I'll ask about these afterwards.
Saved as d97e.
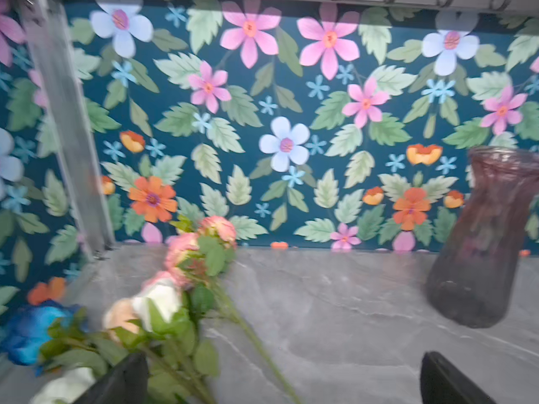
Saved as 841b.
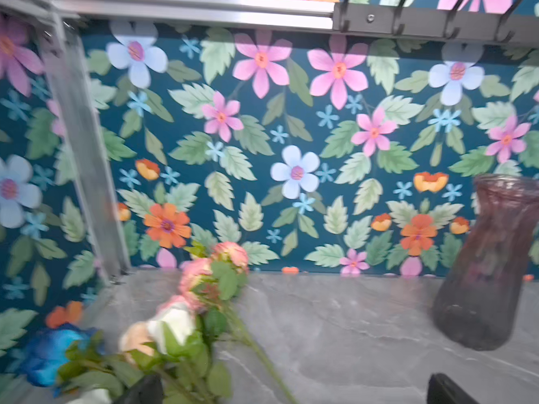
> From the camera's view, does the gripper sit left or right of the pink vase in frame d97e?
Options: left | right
left
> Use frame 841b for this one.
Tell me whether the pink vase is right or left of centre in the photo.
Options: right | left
right
